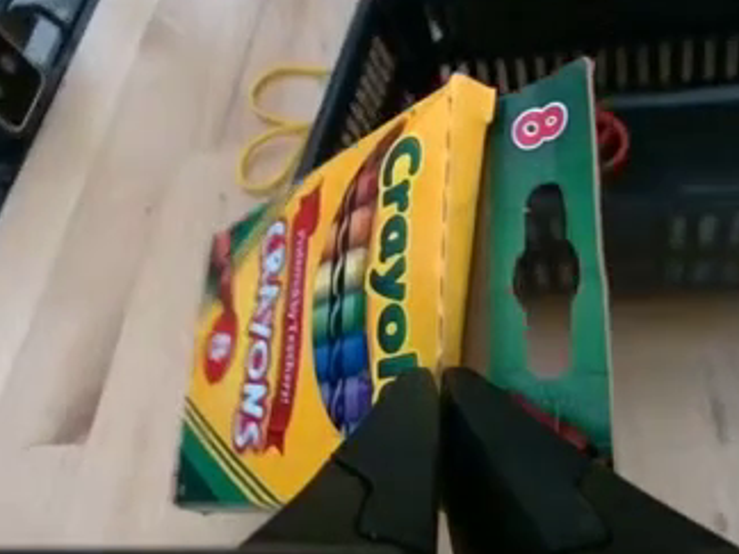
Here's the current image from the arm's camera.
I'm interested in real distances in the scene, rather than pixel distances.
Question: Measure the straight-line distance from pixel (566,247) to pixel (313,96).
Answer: 223 millimeters

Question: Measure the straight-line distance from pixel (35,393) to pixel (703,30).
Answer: 269 millimeters

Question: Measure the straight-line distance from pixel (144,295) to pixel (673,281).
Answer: 190 millimeters

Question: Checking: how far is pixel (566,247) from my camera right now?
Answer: 115 millimeters

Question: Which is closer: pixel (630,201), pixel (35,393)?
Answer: pixel (630,201)

